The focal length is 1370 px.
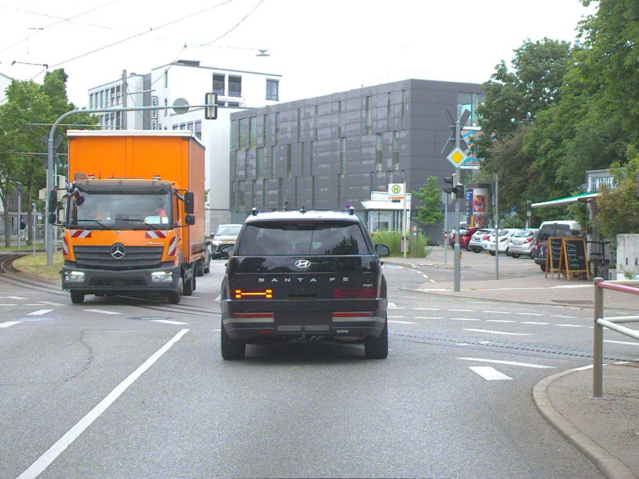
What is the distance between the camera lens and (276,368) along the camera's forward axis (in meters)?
14.9

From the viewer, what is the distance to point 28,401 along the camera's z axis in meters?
12.2

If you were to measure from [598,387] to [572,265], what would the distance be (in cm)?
2803

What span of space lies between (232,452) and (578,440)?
230 centimetres

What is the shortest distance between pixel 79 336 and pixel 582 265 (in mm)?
22555

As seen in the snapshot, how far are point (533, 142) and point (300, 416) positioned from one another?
6849 centimetres

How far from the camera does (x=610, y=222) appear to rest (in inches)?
1655

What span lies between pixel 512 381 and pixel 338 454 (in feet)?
14.4

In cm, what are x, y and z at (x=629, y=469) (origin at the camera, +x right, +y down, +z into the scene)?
(178, 131, 784)

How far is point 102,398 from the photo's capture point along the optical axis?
483 inches

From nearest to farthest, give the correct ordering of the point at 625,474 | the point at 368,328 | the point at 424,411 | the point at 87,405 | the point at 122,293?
the point at 625,474 < the point at 424,411 < the point at 87,405 < the point at 368,328 < the point at 122,293

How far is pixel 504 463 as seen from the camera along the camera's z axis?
840 cm

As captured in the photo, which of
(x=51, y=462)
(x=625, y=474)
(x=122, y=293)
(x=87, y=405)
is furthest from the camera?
(x=122, y=293)

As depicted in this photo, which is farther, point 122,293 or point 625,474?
point 122,293

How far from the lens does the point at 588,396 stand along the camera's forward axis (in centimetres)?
1141

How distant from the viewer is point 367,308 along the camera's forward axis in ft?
47.6

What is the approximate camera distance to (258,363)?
50.5ft

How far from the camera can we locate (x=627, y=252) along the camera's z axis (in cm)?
3760

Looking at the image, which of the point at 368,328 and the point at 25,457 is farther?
the point at 368,328

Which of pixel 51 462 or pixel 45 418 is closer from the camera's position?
pixel 51 462

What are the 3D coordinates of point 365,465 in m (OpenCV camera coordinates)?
(0.28, 1.39, 8.49)

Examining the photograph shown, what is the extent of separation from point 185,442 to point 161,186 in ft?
60.4

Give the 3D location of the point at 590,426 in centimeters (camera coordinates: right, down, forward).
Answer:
(190, 130, 958)
